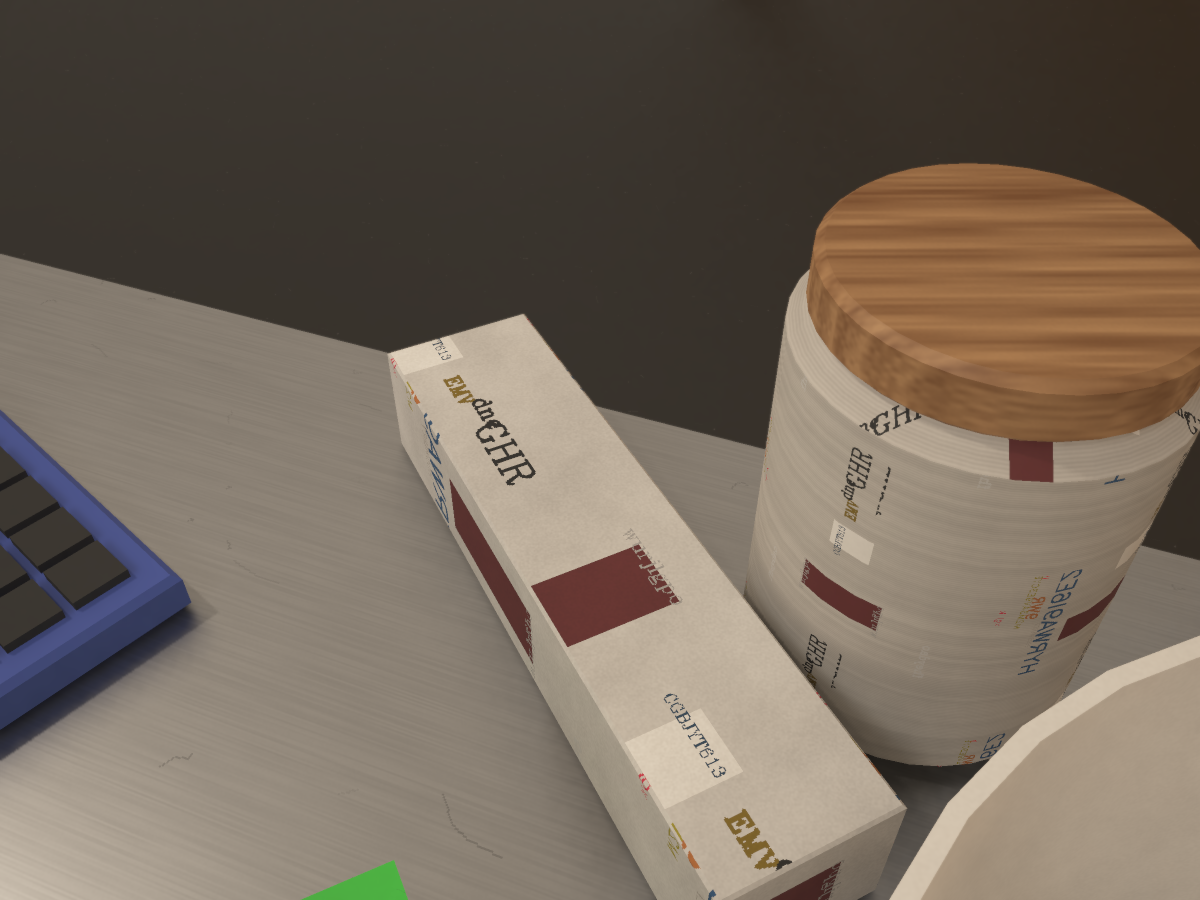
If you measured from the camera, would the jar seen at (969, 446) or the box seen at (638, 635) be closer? jar
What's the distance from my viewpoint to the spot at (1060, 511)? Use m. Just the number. 0.207
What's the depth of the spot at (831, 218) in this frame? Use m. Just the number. 0.230
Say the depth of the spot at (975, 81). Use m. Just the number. 2.583
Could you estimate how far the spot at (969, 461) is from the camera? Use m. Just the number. 0.203
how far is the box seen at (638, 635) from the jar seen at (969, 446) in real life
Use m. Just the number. 0.091
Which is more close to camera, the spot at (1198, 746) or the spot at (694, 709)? spot at (1198, 746)
